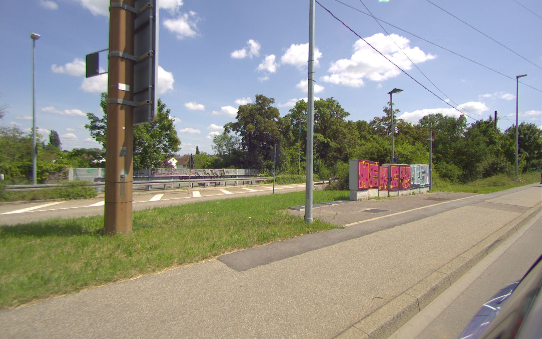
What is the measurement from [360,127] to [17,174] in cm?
6566

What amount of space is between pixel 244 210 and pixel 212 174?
19.0 meters

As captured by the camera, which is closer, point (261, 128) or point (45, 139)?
point (45, 139)

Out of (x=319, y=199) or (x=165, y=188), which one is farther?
(x=165, y=188)

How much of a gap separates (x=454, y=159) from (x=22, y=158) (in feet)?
157

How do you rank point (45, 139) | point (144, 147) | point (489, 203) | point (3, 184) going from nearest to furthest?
point (489, 203), point (3, 184), point (45, 139), point (144, 147)

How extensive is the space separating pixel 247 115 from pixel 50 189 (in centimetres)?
2062

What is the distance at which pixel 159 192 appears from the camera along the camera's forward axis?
20328 millimetres

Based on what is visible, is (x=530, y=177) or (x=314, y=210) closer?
(x=314, y=210)

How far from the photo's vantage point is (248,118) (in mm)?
31276

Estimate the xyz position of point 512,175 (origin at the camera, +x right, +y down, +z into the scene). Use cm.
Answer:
(1861, 64, 2126)

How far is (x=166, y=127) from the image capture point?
22126 millimetres

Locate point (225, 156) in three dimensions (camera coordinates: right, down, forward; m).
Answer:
(-4.77, -1.04, 31.82)

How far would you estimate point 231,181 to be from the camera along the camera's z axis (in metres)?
28.9

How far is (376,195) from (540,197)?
825 cm

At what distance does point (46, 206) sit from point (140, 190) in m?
7.51

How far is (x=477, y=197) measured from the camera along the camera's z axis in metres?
11.6

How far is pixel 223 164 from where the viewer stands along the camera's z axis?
1253 inches

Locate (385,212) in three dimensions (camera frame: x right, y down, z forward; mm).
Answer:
(3234, 1209, 7656)

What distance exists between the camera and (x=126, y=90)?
558 cm

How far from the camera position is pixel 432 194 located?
1287 centimetres

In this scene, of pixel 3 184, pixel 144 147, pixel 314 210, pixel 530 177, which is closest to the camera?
pixel 314 210

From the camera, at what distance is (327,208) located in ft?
27.5
